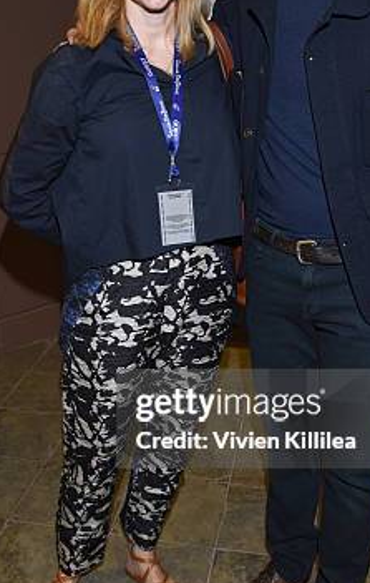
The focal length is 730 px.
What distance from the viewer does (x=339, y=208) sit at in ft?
5.52

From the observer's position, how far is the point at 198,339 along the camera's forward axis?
1928 millimetres

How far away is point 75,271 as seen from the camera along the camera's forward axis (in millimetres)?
1856

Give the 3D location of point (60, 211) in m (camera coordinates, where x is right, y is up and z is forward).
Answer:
(-0.31, 0.20, 1.81)

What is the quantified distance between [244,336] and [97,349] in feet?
7.41

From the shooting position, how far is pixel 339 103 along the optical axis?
164 centimetres

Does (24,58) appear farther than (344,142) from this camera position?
Yes

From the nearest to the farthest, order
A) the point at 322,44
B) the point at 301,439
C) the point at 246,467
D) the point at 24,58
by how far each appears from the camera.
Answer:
the point at 322,44, the point at 301,439, the point at 246,467, the point at 24,58

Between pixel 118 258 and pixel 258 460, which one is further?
pixel 258 460

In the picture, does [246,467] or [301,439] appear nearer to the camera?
[301,439]

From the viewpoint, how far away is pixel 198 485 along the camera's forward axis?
114 inches

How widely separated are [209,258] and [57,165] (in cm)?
44

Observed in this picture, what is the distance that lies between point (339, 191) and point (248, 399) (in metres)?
1.93

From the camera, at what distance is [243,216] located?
1918mm

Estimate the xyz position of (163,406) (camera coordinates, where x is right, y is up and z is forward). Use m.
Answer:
(-0.06, -0.31, 2.02)

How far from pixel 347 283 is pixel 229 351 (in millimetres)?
2184

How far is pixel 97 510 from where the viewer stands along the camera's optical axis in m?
2.12

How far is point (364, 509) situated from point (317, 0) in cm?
126

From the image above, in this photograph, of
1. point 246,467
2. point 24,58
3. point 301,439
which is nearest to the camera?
point 301,439

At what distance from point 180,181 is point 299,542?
1133mm

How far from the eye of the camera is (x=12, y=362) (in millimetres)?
3821

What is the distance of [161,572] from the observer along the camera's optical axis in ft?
7.71

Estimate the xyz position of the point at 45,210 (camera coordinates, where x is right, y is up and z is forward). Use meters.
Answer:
(-0.35, 0.21, 1.86)
